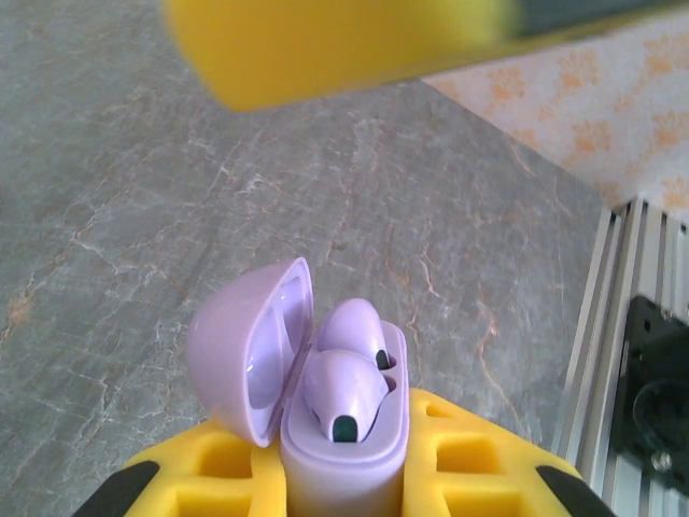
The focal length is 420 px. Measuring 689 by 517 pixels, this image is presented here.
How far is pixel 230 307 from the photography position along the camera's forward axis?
0.224 feet

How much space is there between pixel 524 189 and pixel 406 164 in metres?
0.164

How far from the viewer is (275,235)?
36.7 cm

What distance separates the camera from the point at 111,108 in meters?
0.397

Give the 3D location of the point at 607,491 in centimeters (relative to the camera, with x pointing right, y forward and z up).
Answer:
(20.5, 32.0, -17.7)

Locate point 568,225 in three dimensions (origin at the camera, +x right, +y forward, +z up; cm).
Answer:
(27.9, 51.2, 4.1)

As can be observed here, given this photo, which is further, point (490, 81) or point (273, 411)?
point (490, 81)

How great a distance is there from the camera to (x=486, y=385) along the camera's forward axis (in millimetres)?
341

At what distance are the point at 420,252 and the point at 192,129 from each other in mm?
252

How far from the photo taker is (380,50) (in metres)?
0.040

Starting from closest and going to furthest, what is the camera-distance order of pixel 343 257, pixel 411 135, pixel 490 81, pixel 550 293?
pixel 343 257 → pixel 550 293 → pixel 411 135 → pixel 490 81

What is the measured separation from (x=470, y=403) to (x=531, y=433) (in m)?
0.053

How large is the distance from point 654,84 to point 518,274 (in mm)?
326

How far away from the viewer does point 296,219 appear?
0.385 meters

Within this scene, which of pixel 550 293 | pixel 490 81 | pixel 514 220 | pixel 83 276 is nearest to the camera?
pixel 83 276

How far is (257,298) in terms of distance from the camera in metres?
0.070

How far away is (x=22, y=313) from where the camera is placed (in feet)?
0.879

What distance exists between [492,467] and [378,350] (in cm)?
2.6

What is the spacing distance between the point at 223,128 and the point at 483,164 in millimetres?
319

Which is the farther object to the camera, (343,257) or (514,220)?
(514,220)

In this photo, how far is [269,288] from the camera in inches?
2.92

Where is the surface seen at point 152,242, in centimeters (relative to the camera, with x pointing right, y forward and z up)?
(-14.5, 32.7, 1.3)

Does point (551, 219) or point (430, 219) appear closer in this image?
point (430, 219)
